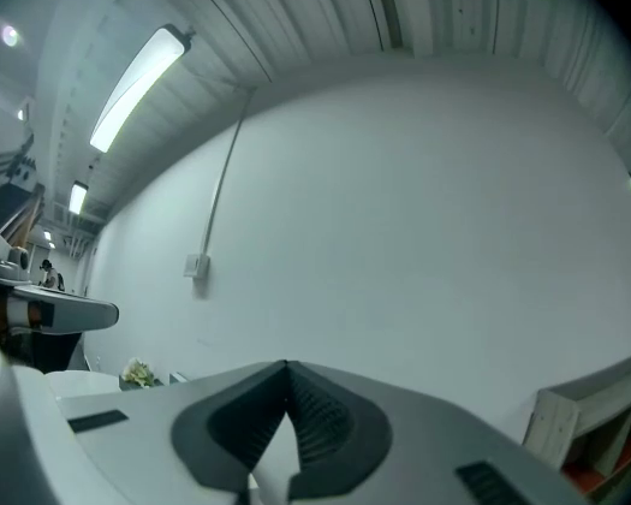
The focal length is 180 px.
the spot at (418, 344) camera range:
32.7 centimetres.
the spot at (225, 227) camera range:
61.7 centimetres.
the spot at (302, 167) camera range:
58.1 centimetres.
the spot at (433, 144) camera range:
45.8 centimetres.
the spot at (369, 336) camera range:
36.4 centimetres.
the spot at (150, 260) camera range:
77.8 centimetres.
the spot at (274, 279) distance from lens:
48.2 centimetres.
